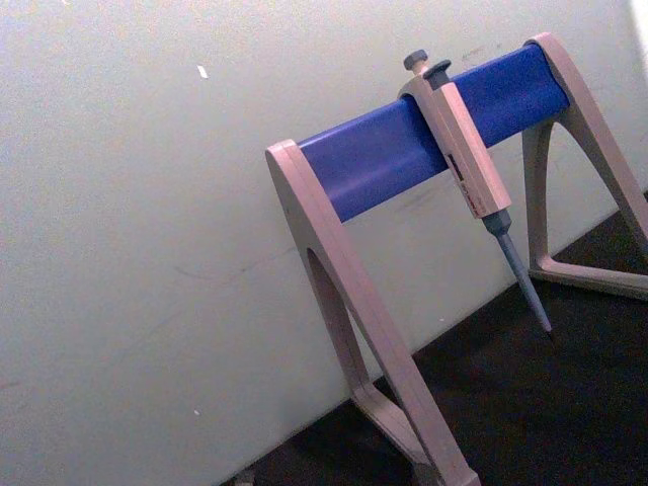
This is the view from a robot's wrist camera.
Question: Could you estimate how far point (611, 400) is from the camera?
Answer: The depth is 23.8 centimeters.

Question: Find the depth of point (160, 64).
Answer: The camera is 32.9 centimeters from point (160, 64).

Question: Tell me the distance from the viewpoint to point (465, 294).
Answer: 46.7 centimeters, roughly.

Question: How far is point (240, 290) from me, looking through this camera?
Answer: 38.5 centimeters from the camera.

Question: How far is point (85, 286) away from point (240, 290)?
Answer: I get 13.2 centimeters.

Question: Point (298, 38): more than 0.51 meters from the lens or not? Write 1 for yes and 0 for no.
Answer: 0

